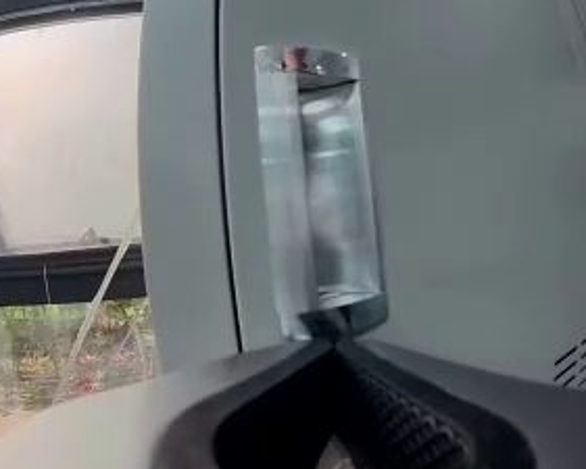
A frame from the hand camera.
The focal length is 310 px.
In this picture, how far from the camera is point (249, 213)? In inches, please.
roughly 5.4 in
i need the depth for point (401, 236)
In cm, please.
roughly 14.4 cm
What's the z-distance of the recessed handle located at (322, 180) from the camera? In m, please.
roughly 0.139 m
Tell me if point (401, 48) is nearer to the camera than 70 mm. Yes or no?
no
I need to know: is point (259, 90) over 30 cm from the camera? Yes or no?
no
